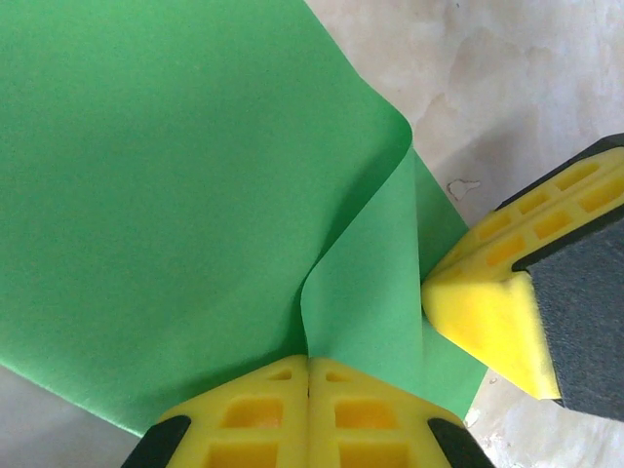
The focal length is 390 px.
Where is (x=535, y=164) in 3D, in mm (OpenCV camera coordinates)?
(90, -29, 149)

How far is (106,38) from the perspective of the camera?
0.072m

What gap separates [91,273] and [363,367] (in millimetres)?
70

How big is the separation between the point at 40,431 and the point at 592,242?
108 mm

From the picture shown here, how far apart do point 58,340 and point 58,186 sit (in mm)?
28

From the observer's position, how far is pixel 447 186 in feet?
0.401

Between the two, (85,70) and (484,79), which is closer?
(85,70)

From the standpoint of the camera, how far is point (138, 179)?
7.6 centimetres

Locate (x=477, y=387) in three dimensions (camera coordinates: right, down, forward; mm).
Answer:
(59, 52, 131)

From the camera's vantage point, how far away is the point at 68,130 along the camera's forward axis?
0.227ft

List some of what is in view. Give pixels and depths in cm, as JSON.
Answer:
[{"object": "sheet", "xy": [175, 195], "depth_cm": 7.9}]

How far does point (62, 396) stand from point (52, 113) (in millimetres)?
51

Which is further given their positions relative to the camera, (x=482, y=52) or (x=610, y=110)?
(x=610, y=110)

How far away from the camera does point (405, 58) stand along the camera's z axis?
0.367 feet

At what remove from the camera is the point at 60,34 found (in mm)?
68

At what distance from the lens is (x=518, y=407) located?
14.6cm

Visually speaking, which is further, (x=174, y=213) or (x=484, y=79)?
(x=484, y=79)

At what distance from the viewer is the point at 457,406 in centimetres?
12.6
